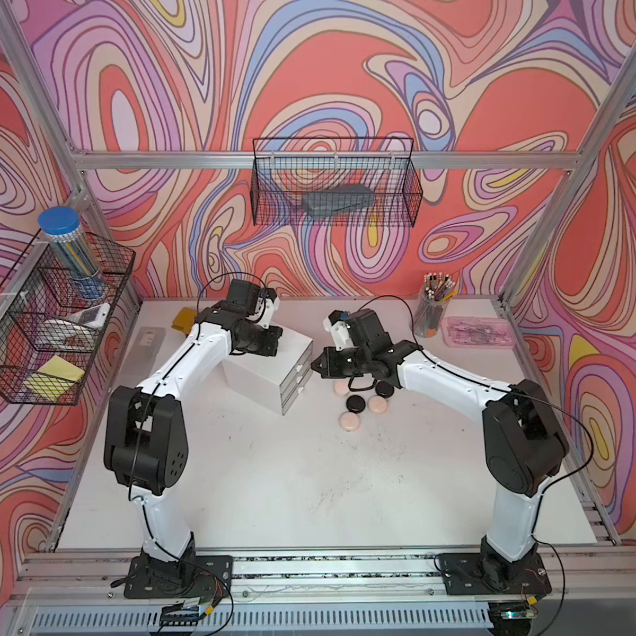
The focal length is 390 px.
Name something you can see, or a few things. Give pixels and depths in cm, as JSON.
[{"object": "yellow sticky notes pad", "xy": [52, 380], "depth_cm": 64.4}, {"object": "blue lid pencil tube", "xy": [63, 226], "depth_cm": 71.0}, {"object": "dark grey item in basket", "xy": [355, 196], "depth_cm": 89.5}, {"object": "white item in basket", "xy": [94, 316], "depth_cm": 74.3}]
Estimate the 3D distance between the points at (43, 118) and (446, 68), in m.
0.845
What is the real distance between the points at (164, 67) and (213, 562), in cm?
99.3
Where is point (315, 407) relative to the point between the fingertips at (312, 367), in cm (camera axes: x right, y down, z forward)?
1.0, 10.8, 7.1
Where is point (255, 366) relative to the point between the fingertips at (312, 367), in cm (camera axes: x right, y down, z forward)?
-13.2, -0.3, -1.8
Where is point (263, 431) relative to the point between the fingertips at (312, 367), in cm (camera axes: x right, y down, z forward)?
-11.9, 16.3, 5.0
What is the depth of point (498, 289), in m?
1.254
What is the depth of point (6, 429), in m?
0.733
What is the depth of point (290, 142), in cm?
90.8
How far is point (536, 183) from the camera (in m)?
0.984
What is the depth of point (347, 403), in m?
0.982
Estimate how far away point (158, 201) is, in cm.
100.8
